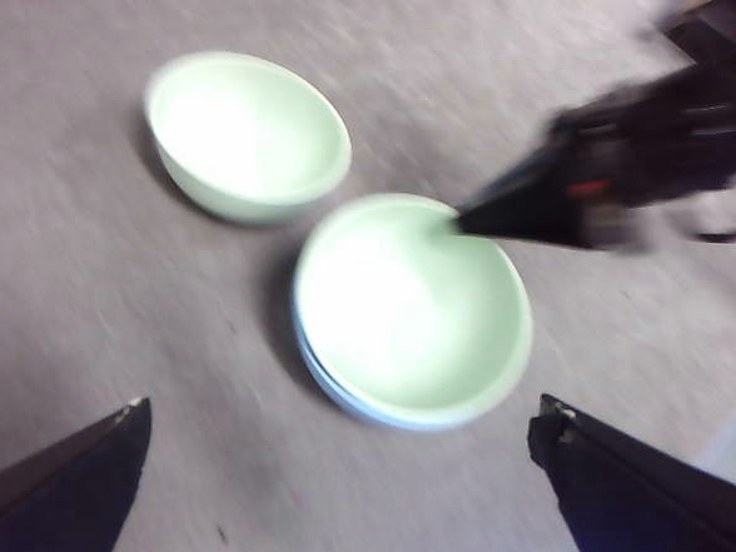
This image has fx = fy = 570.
Input: What is the up/down distance the TCP must travel in the tool frame to align with the bowl at (250,140)? Tell me briefly.
Output: Estimate: 3 cm up.
Input: Measured only along the gripper's pointing direction, how far away from the fingertips is the bowl at (250,140)? Tell me briefly.
Output: The bowl at (250,140): 36 cm.
Input: How should I move, left or right, to get my gripper in line with the bowl at (250,140)? Tell me briefly.
Output: Hmm, left.
